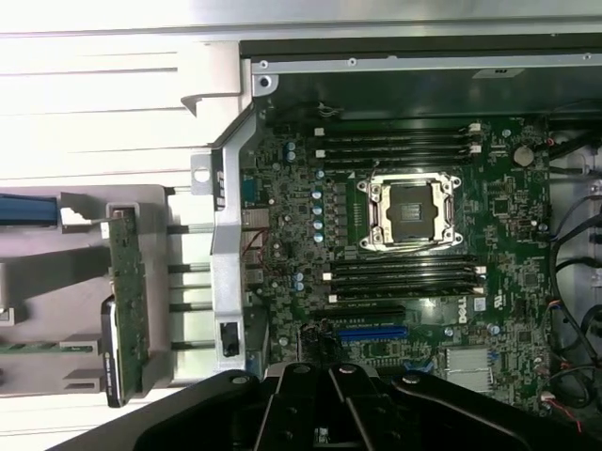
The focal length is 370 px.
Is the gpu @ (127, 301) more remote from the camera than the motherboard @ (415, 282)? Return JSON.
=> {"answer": false}
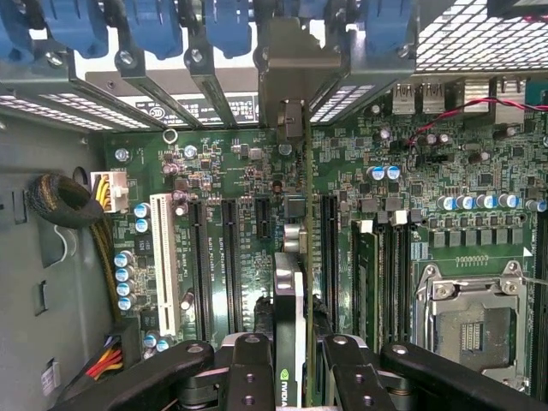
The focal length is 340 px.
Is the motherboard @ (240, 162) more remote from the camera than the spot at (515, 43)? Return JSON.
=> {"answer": true}
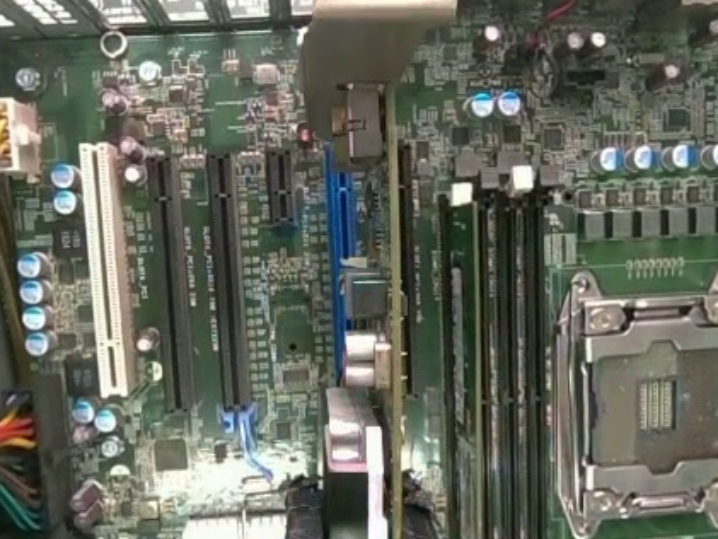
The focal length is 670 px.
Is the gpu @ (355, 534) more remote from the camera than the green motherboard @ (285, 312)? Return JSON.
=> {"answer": false}
